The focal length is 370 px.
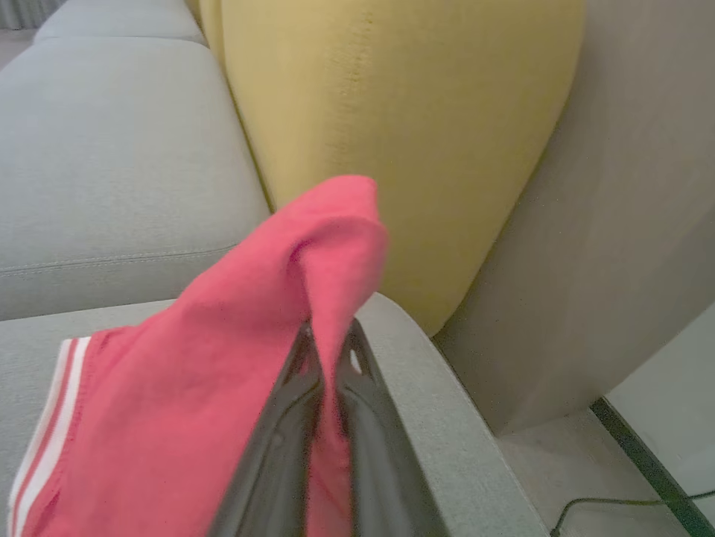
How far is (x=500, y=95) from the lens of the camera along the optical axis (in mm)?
403

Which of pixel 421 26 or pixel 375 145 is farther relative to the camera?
pixel 375 145

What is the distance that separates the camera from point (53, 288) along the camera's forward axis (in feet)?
1.292

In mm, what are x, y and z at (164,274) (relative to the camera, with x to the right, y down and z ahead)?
(-243, 7, 441)

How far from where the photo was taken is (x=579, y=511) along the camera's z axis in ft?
1.991

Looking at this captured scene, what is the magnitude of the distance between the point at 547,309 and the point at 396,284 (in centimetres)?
22.1

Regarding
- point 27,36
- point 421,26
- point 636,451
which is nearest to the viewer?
point 421,26

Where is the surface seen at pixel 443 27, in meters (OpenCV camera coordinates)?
(0.076, -0.216, 0.350)

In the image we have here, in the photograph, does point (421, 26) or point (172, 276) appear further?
point (172, 276)

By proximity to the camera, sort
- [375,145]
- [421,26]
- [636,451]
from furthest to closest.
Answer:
[636,451] → [375,145] → [421,26]

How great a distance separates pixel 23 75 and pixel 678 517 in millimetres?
1522

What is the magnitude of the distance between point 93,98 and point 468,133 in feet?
2.309

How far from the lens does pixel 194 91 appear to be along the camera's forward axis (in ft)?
2.644

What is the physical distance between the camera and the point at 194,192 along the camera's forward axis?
51.5 centimetres

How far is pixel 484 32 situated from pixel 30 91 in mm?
830

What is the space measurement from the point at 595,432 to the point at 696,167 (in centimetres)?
56.7

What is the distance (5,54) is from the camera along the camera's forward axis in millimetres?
1933

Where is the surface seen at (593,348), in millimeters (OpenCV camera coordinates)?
(334, 114, 536)

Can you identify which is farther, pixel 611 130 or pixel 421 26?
pixel 611 130

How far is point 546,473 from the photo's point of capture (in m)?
0.651

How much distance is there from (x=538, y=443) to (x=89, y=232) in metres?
0.815

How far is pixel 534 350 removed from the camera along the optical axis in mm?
588

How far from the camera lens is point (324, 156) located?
1.403 ft
